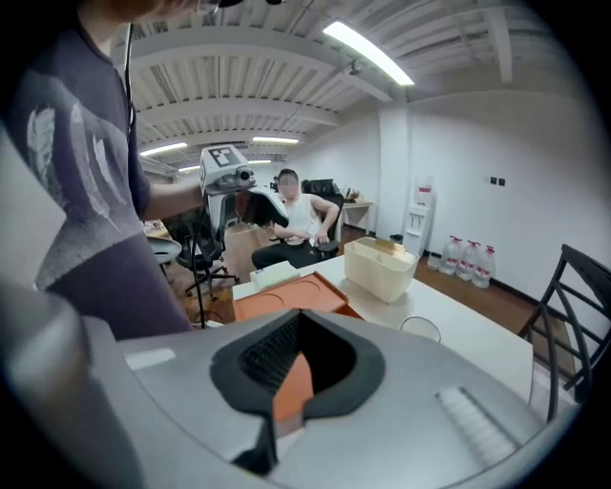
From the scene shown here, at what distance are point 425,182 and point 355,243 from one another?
2799 millimetres

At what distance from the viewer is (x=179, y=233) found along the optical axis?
4.407 ft

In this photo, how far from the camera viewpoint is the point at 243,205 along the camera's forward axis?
286 mm

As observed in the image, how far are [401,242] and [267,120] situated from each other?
192.60 inches

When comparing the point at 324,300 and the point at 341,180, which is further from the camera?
the point at 341,180

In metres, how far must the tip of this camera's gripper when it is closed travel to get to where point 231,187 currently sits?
0.242

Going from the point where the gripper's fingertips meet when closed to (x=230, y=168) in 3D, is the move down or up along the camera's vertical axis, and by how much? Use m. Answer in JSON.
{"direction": "up", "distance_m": 0.188}

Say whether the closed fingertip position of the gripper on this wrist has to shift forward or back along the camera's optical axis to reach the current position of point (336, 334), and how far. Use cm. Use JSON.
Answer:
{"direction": "back", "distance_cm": 3.6}

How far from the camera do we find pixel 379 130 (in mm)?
2601

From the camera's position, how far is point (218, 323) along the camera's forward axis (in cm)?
123.1

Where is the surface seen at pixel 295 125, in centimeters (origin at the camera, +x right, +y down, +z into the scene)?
(-36.5, -392.1, 405.0)

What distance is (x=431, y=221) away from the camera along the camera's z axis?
2172mm

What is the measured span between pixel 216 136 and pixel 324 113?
343.6 cm

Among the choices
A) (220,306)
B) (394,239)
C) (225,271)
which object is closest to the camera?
(220,306)

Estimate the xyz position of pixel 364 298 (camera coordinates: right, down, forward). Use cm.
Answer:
(19.3, 18.7, 44.5)

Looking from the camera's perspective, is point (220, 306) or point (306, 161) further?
point (306, 161)

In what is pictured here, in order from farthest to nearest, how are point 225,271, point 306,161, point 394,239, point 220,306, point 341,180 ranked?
point 306,161
point 341,180
point 394,239
point 225,271
point 220,306

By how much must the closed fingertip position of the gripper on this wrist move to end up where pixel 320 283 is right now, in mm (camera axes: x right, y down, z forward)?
(47, 64, 299)

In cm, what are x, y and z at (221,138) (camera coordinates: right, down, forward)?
(-274.3, -340.3, 368.7)

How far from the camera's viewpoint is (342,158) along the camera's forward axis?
12.399ft

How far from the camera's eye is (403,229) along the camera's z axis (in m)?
2.649

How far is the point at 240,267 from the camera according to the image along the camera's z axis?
2274 mm

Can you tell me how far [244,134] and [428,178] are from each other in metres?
5.292

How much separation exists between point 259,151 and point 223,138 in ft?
5.595

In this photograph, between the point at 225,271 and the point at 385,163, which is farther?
the point at 385,163

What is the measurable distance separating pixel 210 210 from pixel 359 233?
391.3cm

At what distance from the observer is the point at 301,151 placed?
212.87 inches
